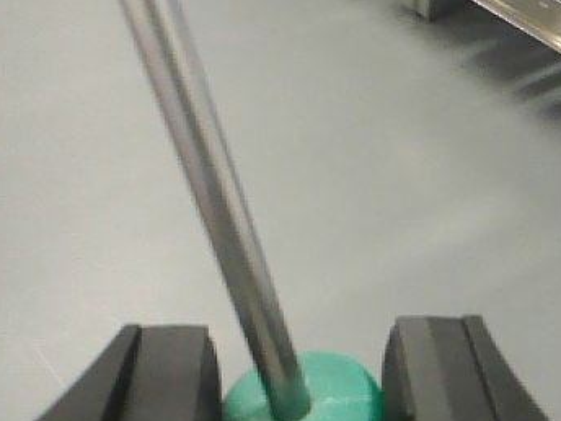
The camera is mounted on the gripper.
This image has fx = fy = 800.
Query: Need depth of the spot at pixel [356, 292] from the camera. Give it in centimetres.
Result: 156.0cm
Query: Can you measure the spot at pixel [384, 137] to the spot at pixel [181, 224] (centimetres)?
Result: 53.0cm
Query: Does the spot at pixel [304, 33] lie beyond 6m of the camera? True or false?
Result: false
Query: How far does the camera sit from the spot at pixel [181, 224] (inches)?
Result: 67.3in
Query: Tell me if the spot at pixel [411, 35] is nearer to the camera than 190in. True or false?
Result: true
